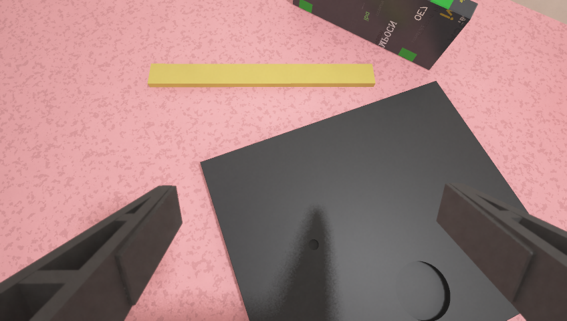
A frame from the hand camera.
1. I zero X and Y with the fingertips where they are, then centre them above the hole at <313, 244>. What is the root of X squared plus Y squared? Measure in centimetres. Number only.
1.7
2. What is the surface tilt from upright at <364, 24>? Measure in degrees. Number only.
0
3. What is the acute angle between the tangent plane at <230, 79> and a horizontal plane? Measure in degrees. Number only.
0
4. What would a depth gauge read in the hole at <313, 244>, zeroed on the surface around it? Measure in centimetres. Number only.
0.3
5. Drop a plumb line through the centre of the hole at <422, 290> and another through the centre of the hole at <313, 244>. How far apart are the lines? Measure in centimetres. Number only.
7.7
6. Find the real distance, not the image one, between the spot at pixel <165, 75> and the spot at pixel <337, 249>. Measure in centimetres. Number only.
20.0
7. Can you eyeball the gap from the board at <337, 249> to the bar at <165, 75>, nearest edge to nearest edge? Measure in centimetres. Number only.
1.8
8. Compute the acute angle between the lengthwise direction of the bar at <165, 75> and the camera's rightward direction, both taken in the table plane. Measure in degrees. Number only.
2
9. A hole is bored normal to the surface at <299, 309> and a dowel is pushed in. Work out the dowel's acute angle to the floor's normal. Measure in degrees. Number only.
0
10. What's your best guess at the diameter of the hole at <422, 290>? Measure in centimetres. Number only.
3.6
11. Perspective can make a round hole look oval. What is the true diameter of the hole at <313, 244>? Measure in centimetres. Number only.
0.7
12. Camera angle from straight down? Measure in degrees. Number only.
21
